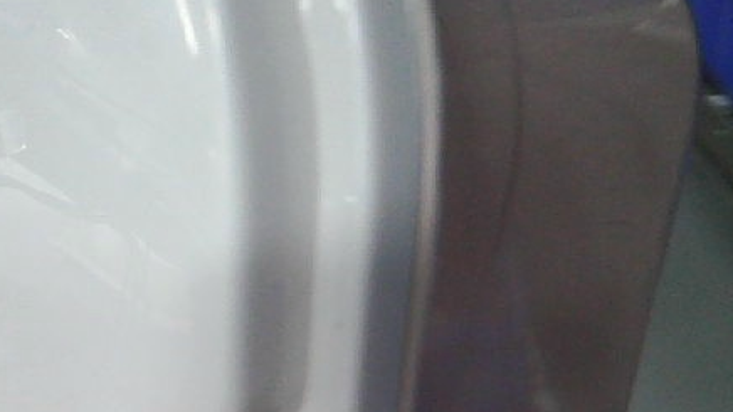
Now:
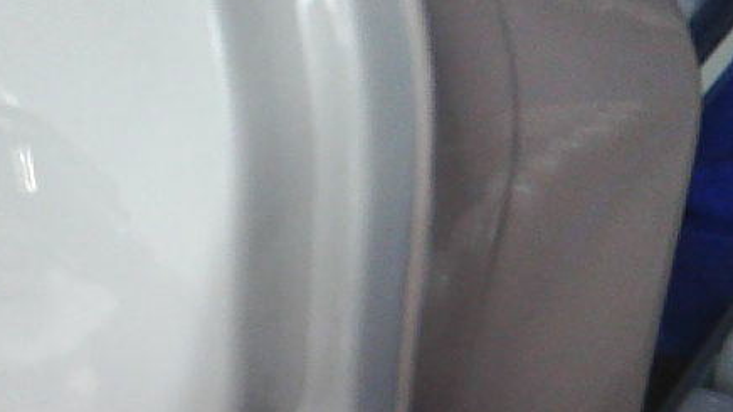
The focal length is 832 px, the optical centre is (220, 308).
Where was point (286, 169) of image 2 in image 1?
[297, 177]
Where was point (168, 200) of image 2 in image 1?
[174, 205]
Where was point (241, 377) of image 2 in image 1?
[247, 385]
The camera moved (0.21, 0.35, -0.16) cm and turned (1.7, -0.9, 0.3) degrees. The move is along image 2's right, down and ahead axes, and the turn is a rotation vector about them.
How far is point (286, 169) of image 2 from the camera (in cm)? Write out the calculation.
Match in image 1: (297, 177)
Lens distortion: small
Corrected for the turn = (297, 177) rotated by (-1.7, 0.9, -0.3) degrees = (309, 202)
Parallax in y = 202 - 169 = 33 px
Pixels from centre = 202 - 308 = -106 px
Depth = (focal length * move down - pixels from centre * move ahead) / parallax = (832 * 0.35 - (-106) * (-0.16)) / 33 = (291.2 - 16.96) / 33 = 274.24 / 33 = 8.3 cm
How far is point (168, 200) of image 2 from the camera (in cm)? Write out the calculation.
Match in image 1: (174, 205)
Lens distortion: small
Corrected for the turn = (174, 205) rotated by (-1.7, 0.9, -0.3) degrees = (187, 230)
Parallax in y = 230 - 200 = 30 px
Pixels from centre = 230 - 308 = -78 px
Depth = (focal length * move down - pixels from centre * move ahead) / parallax = (832 * 0.35 - (-78) * (-0.16)) / 30 = (291.2 - 12.48) / 30 = 278.72 / 30 = 9.3 cm
